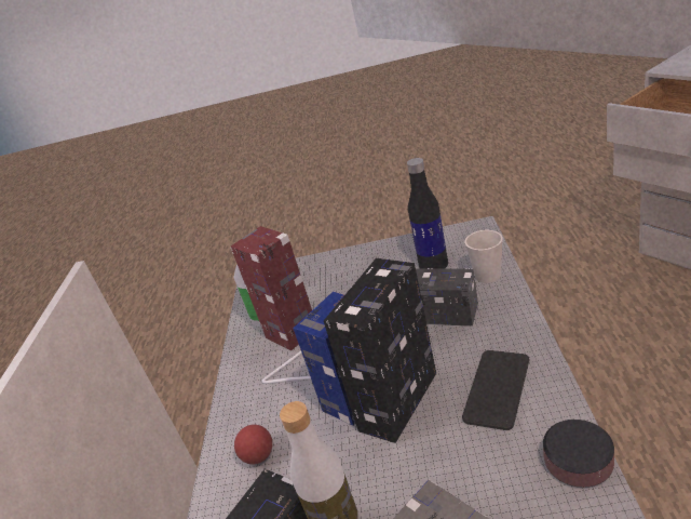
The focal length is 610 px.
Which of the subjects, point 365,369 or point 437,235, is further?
point 437,235

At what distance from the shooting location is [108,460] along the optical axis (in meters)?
1.310

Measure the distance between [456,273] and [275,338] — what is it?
13.85 inches

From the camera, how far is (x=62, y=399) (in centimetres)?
119.1

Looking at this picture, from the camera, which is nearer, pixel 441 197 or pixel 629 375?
pixel 629 375

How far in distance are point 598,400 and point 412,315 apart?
3.554 ft

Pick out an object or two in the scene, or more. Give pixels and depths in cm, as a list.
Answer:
- can (579, 453): 75.6 cm
- ball (253, 444): 87.4 cm
- cup (485, 257): 110.3 cm
- phone (497, 390): 90.7 cm

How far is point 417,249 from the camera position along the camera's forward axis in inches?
47.15

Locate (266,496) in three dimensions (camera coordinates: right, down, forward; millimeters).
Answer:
(-100, 298, 762)

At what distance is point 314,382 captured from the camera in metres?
0.924

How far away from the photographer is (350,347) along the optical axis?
0.801m

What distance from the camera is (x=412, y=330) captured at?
2.898ft

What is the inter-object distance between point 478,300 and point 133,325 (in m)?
1.881

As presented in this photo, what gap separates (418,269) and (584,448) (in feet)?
1.414

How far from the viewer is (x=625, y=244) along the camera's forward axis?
2275 millimetres

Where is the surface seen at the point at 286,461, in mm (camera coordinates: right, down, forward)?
(-87, 298, 897)

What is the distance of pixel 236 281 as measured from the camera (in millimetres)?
1144
